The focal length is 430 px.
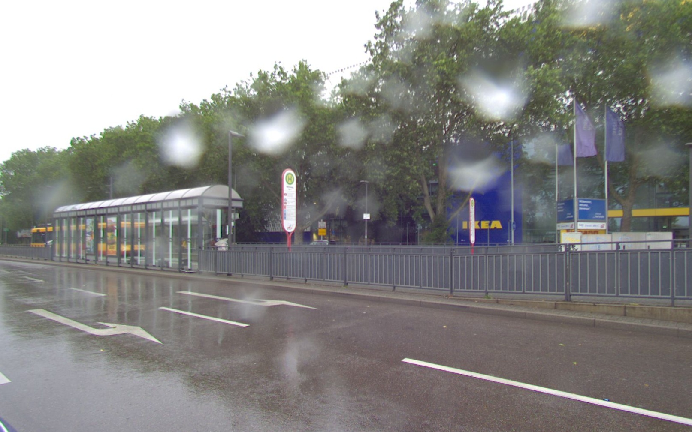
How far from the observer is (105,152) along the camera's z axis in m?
63.4

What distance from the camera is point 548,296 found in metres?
7.60

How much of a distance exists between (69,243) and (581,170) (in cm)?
3654

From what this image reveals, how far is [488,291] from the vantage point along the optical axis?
26.5ft

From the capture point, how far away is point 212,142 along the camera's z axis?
4520cm

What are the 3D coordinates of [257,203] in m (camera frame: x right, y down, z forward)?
(-10.22, -1.35, 49.75)

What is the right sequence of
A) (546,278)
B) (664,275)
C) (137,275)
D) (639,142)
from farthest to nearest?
(639,142), (137,275), (546,278), (664,275)

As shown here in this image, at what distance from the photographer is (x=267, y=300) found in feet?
39.8

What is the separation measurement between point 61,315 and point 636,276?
1002 cm

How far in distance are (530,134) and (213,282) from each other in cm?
2274

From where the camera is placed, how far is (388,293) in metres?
9.18

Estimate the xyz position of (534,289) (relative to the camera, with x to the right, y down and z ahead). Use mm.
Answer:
(3316, 1258, 7458)

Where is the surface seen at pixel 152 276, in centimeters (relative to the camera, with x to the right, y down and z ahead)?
(-705, 214, 1566)

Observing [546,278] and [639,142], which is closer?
[546,278]

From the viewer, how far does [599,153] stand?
110 ft

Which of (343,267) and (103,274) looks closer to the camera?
(343,267)

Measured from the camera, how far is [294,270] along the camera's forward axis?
37.8 feet

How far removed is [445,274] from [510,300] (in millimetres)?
1405

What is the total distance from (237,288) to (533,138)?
22826mm

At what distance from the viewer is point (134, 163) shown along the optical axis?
2174 inches

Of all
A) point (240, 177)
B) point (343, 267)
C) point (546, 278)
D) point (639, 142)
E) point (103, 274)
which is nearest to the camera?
point (546, 278)

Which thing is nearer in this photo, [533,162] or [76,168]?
[533,162]

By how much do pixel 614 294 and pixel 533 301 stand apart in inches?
47.1
